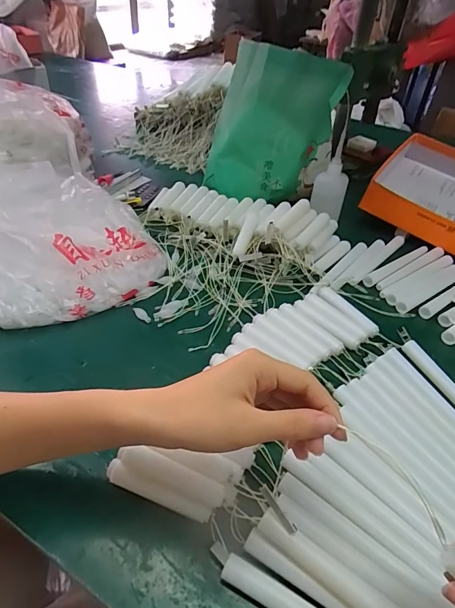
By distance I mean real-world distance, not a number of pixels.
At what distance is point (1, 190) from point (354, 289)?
495 mm

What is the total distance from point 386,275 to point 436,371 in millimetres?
170

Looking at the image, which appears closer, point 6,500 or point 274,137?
point 6,500

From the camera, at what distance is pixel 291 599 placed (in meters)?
0.263

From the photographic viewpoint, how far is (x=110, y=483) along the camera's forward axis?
324 millimetres

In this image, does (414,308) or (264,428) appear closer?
(264,428)

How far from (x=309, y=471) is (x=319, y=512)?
0.103 feet

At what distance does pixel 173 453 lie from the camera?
31.8cm

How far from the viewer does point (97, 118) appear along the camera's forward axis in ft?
3.491

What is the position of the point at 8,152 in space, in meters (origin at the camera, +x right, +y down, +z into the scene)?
(-0.371, -0.256, 0.662)

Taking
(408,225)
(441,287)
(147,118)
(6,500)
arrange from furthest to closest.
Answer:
(147,118) > (408,225) > (441,287) > (6,500)

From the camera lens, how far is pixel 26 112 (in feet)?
1.611

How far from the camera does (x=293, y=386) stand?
0.254m

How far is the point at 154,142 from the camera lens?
896mm

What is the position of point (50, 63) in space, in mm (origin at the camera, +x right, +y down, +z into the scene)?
(-646, -879, 1430)

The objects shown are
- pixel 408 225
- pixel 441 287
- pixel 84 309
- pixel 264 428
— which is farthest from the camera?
pixel 408 225

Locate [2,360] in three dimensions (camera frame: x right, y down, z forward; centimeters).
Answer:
(-25.4, 6.4, 44.2)

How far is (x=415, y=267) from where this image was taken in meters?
0.564

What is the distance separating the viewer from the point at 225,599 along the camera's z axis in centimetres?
26.9

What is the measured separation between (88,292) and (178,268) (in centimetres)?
13.0

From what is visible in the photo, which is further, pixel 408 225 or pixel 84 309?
pixel 408 225

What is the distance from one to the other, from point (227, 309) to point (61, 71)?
1355mm

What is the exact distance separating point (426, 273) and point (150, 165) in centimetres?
58.2
